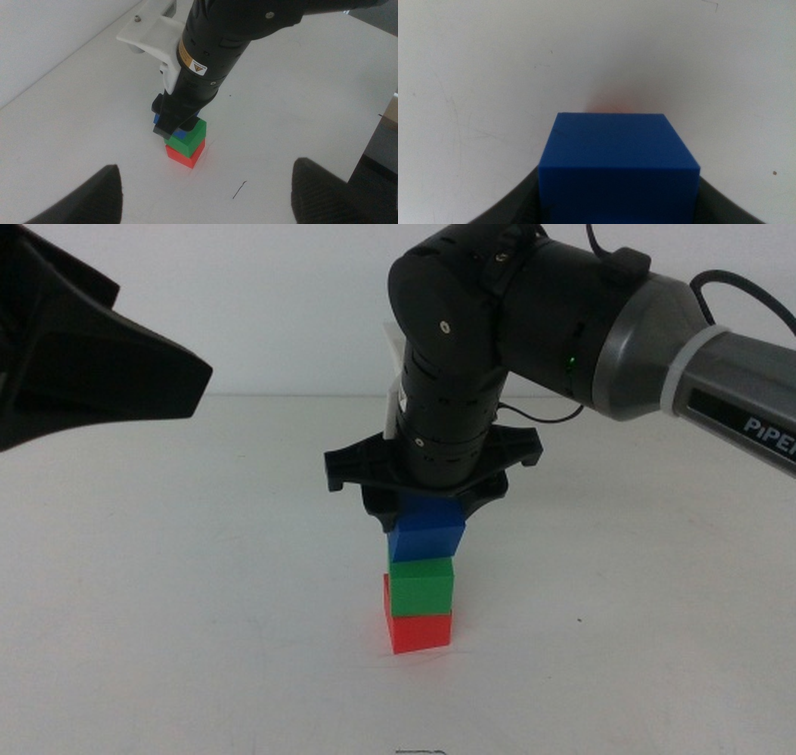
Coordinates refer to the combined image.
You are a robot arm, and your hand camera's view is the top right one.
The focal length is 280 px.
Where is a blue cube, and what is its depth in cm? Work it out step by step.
Position in the image: (617, 164)
Endpoints: (538, 168), (699, 168)
Apparent size = 699 − 538 = 161 px
True size ≈ 5.7 cm
Depth = focal length × true size / apparent size = 280 × 5.7 / 161 = 9.9 cm
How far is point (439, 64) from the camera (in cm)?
24.8
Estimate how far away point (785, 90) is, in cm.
24.2
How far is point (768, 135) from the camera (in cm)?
24.4
